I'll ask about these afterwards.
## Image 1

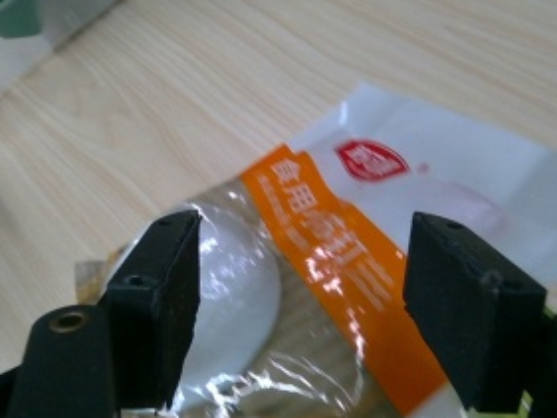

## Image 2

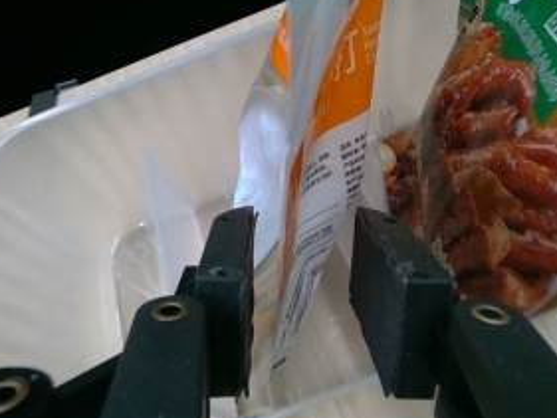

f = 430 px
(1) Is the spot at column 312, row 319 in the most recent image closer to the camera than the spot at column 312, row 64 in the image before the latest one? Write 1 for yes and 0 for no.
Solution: 1
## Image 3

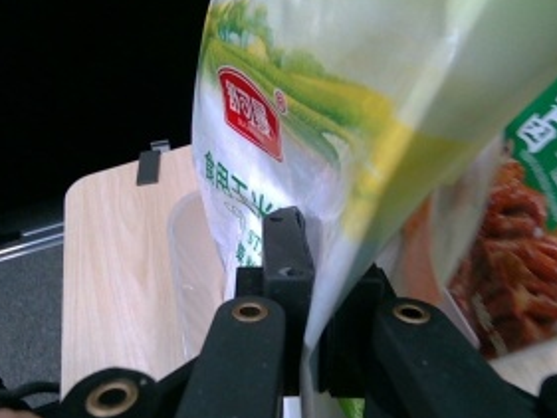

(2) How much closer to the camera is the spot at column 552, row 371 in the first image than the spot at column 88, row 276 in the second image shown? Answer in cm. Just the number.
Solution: 16.5
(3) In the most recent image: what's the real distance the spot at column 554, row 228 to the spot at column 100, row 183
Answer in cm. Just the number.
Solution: 37.5
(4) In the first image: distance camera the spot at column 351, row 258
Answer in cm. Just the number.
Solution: 17.1
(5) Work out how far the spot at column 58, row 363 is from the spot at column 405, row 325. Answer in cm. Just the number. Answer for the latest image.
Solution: 111.2
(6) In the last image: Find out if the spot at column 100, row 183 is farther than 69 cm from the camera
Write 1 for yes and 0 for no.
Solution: 0
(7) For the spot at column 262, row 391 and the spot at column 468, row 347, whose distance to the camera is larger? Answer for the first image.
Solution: spot at column 262, row 391
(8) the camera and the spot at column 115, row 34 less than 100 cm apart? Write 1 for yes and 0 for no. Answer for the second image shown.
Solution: 1
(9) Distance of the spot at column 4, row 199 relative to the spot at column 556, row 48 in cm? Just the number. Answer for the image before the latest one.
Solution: 21.1
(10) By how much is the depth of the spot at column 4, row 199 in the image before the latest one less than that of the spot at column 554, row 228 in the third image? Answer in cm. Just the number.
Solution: 4.1
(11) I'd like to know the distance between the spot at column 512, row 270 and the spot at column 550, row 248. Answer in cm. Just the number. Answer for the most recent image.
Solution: 2.4
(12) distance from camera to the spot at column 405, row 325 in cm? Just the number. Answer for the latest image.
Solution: 6.7
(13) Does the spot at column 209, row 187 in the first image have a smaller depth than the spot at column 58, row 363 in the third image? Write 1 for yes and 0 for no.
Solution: 1
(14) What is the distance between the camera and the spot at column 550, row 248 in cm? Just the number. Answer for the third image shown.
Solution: 22.1
